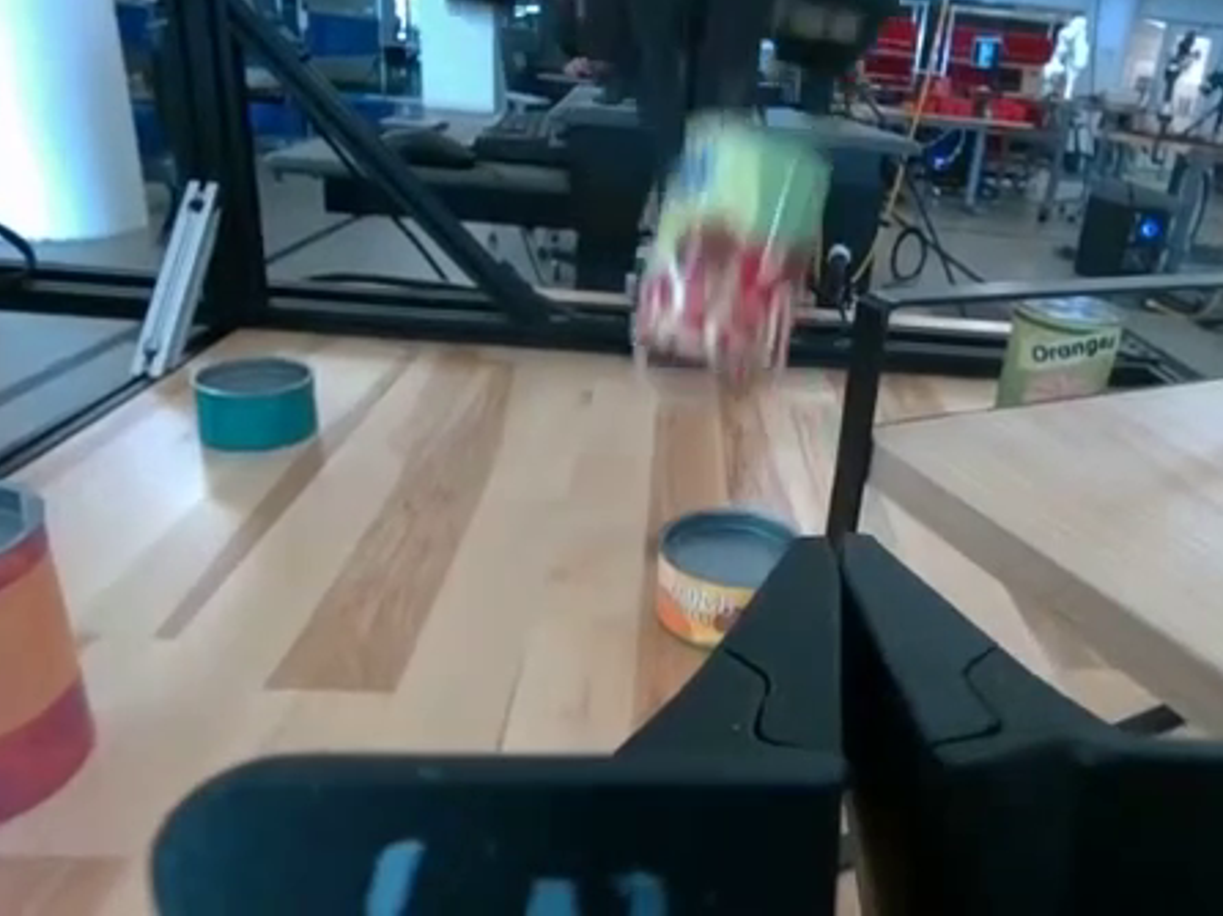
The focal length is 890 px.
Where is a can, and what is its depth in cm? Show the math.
Position in the image: (1062, 352)
Endpoints: (1007, 351), (1117, 351)
Size in the image = 1117 - 1007 = 110 px
Physical size ≈ 6.5 cm
Distance from the camera = focal length * physical size / size in the image = 890 * 6.5 / 110 = 52.6 cm
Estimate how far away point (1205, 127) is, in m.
4.048
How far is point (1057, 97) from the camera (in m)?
4.191
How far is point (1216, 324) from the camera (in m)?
3.765
